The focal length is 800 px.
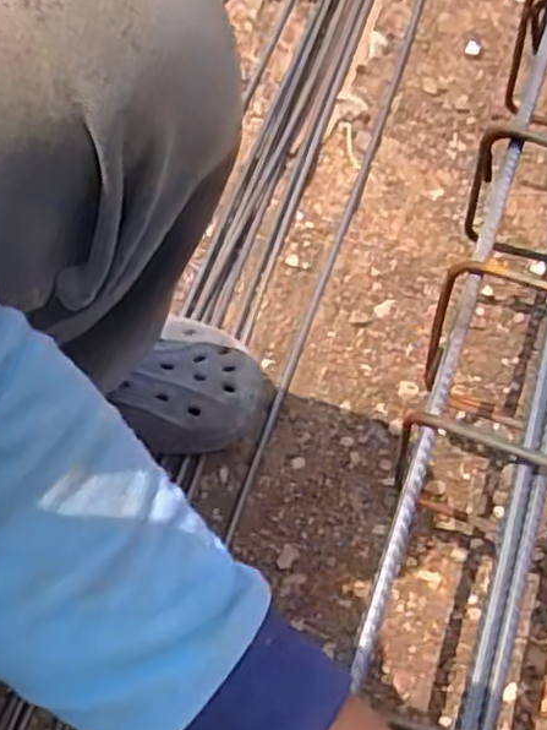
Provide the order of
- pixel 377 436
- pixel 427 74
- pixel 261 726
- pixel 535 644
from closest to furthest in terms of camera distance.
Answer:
pixel 261 726, pixel 535 644, pixel 377 436, pixel 427 74

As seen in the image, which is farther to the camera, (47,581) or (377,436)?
(377,436)

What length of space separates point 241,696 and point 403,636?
12.31 inches

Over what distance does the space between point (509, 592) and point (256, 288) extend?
1.262 feet

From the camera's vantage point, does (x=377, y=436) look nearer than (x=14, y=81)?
No

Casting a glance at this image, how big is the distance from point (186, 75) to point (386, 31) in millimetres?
685

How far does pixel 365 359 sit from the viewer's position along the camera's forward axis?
0.67 meters

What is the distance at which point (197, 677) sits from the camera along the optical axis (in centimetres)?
25.9

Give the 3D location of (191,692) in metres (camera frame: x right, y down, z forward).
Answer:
(-0.026, 0.106, 0.258)

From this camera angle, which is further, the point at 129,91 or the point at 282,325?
the point at 282,325

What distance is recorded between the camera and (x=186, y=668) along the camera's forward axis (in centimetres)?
25.8

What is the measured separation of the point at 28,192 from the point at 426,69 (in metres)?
0.66

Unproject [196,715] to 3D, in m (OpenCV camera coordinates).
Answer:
(-0.025, 0.115, 0.260)

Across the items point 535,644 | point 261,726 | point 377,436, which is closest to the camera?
point 261,726

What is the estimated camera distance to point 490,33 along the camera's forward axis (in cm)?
85.3

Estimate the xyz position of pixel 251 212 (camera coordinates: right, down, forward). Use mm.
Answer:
(-19, -140, 754)

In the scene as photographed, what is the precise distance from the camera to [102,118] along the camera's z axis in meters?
0.25

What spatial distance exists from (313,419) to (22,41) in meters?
0.44

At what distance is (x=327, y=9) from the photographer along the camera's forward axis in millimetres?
884

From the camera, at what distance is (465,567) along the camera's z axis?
22.30 inches

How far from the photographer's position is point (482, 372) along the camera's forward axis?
2.132 ft

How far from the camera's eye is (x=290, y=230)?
738mm

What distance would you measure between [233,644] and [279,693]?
2.4 centimetres
